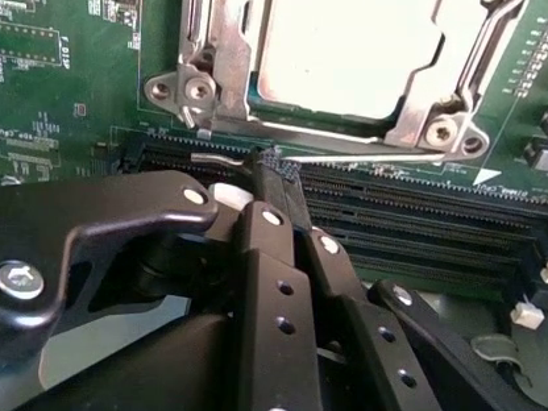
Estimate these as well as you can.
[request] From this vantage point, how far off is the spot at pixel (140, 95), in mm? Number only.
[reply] 160
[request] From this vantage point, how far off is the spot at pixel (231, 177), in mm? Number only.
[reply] 168
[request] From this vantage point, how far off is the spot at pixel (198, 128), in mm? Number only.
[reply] 164
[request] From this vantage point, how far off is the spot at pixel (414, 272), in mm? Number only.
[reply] 198
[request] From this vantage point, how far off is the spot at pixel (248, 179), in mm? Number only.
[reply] 147
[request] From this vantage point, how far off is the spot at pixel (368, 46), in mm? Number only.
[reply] 140
